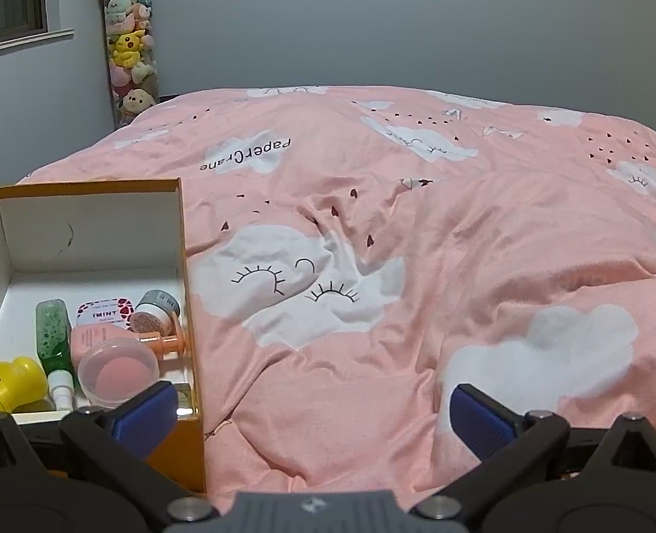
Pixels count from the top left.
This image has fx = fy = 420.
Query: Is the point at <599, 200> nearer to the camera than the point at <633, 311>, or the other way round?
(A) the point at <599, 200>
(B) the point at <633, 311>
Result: B
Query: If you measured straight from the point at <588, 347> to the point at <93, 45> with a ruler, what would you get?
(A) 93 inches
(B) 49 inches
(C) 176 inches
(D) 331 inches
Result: A
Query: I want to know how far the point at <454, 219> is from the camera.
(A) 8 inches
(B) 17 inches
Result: B
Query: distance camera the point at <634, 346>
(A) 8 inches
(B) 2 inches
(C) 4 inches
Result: A
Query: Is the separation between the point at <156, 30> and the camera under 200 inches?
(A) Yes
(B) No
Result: A
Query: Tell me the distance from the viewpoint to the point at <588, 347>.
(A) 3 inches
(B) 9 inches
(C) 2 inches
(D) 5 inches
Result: B
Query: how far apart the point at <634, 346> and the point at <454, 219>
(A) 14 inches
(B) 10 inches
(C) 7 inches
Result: B
